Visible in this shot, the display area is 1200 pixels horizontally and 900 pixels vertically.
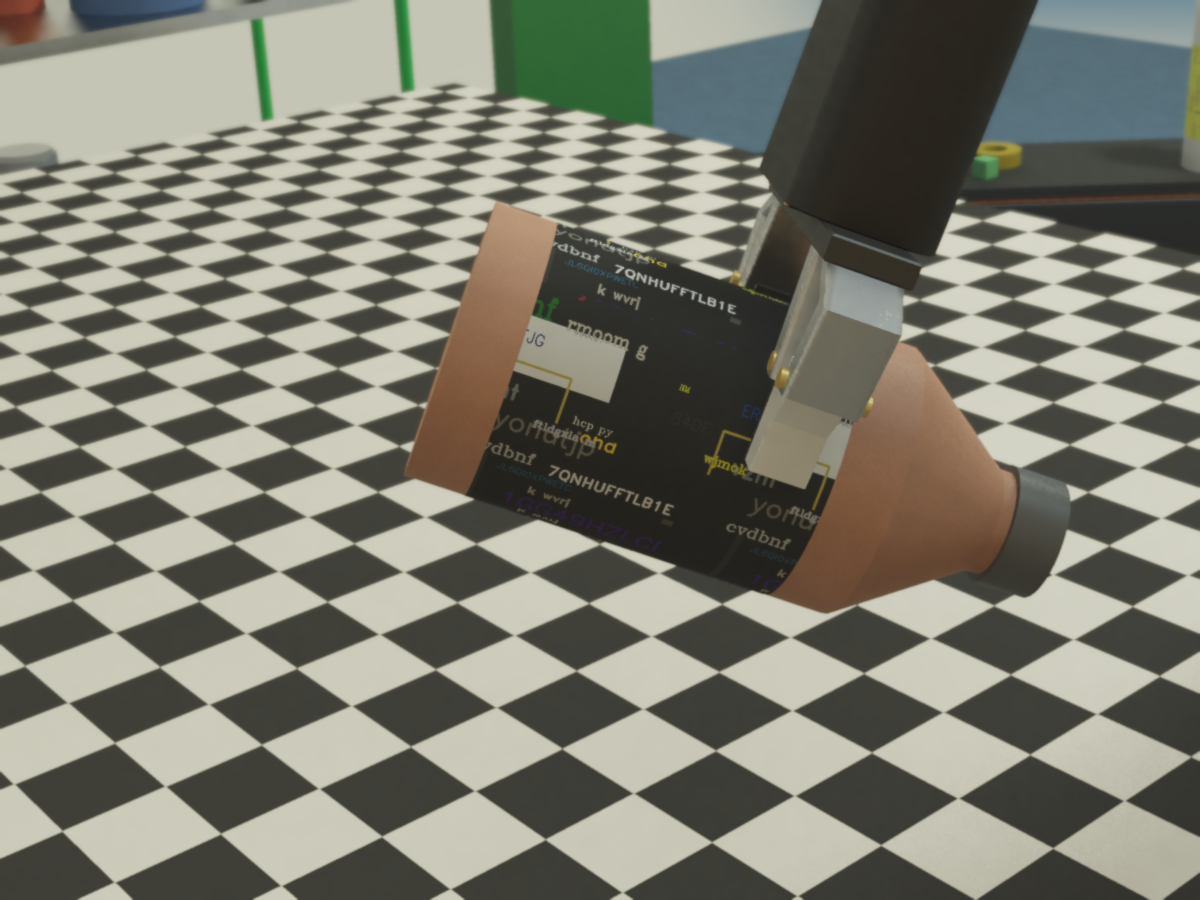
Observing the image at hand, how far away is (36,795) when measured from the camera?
0.51m

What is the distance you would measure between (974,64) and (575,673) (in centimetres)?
24.9

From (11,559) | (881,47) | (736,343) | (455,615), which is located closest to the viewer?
(881,47)

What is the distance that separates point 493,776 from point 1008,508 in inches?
6.55

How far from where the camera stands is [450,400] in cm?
40.0

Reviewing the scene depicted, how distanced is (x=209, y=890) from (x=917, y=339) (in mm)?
457

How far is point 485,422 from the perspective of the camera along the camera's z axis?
402 millimetres

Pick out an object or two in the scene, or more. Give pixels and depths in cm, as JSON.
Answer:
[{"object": "bottle", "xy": [668, 419], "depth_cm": 40.2}]

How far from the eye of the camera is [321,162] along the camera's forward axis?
1.16 m

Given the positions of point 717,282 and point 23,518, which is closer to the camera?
point 717,282

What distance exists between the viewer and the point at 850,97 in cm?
38.1

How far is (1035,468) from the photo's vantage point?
0.69 m

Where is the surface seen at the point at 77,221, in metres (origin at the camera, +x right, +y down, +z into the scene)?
(-0.300, -0.131, 1.051)

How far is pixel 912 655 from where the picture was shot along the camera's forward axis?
562 mm

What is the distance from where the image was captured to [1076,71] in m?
5.50

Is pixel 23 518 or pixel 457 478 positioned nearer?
pixel 457 478

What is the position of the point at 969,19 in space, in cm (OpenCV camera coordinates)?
(7.6, -8.8, 37.5)

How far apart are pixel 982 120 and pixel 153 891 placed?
279 millimetres
